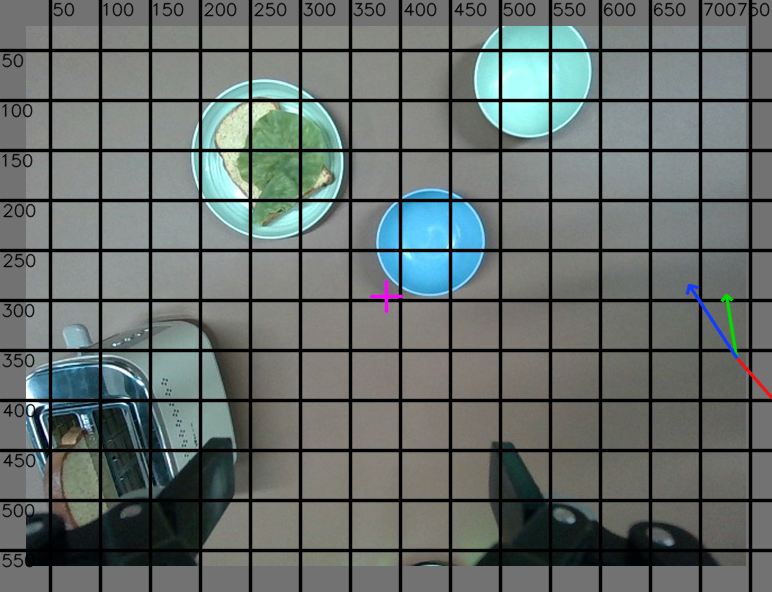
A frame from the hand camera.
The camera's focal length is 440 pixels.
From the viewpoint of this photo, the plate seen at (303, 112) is 558mm away.
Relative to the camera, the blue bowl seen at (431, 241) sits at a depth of 587mm.
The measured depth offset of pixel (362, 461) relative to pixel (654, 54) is 126mm.
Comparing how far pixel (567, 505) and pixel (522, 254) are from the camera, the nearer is pixel (567, 505).
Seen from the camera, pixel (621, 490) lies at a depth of 663mm.
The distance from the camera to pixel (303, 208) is 591mm.
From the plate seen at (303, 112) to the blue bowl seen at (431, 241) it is 235mm.
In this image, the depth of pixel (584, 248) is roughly 594mm.
